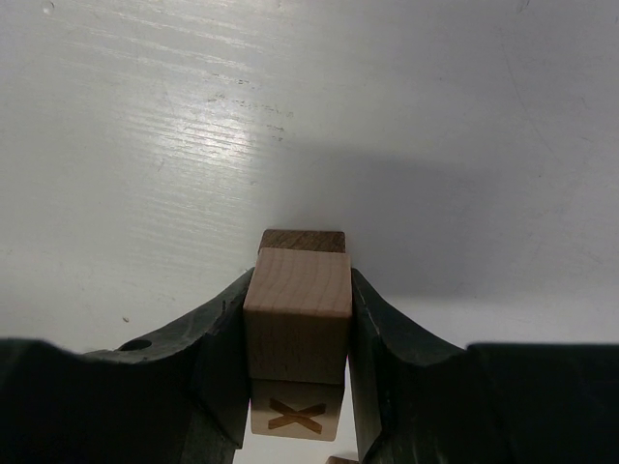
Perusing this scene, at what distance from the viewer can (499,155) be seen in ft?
0.397

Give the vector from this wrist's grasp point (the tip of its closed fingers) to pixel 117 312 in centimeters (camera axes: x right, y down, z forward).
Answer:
(-8.3, 1.8, 1.7)

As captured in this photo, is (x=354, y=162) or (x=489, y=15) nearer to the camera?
(x=489, y=15)

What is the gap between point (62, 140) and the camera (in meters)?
0.126

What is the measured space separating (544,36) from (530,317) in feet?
0.350

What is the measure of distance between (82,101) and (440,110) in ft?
0.366

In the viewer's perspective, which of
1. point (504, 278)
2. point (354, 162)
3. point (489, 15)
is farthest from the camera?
point (504, 278)

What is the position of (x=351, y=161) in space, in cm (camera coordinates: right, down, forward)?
(1.1, -2.2, 12.5)

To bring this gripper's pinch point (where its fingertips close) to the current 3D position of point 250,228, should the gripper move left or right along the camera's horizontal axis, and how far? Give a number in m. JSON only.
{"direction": "left", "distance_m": 0.019}

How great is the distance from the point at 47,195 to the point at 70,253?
26mm

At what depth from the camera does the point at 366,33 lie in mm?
105

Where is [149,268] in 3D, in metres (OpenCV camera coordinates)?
(-0.067, 0.015, 0.152)

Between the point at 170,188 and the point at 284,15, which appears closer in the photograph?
the point at 284,15

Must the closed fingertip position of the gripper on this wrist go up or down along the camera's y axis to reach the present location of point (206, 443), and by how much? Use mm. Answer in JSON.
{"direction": "down", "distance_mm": 25}

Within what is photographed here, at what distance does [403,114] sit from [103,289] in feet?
0.455

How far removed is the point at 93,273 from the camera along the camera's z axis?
0.155 metres

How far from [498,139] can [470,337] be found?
0.087 m

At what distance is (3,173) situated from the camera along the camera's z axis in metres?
0.134

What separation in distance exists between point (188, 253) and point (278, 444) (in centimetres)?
13.3

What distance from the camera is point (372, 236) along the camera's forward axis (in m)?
0.139

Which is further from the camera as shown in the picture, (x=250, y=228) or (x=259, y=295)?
(x=250, y=228)

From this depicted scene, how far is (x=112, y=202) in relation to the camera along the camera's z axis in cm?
13.7

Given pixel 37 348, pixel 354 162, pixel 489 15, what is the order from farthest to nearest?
pixel 354 162, pixel 489 15, pixel 37 348

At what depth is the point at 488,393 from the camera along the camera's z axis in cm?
3.1

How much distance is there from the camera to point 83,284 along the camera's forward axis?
0.521ft

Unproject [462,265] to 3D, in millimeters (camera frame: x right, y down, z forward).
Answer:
(55, 13, 143)

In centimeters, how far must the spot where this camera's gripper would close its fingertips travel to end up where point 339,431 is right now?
10.8
